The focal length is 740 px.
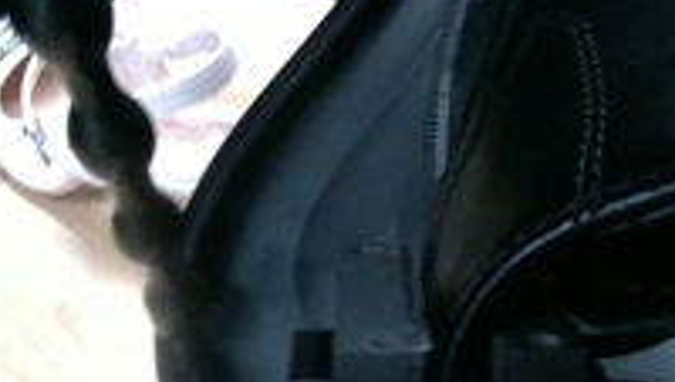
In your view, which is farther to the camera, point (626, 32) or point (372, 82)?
point (372, 82)

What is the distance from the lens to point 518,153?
0.311 ft

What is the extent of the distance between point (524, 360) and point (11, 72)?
34.7 centimetres

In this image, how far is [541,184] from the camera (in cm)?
8.8

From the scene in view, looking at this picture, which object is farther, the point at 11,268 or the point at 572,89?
the point at 11,268

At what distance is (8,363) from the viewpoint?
12.17 inches

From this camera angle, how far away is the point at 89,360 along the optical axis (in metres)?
0.31

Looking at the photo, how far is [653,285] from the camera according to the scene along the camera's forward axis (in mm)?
81

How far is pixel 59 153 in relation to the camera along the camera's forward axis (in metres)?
0.31

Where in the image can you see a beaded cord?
[79,65]

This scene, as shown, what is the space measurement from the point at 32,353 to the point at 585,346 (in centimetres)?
28.6

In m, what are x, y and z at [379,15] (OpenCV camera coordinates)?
(0.012, -0.046, 0.200)

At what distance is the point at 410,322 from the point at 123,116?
0.07m

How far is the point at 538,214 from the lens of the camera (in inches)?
3.36

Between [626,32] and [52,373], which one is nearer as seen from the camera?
[626,32]

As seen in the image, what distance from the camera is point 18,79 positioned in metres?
0.36

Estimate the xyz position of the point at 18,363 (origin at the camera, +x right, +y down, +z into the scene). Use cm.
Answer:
(-13.4, 7.3, 30.9)

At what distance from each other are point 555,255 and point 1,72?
34.8 centimetres
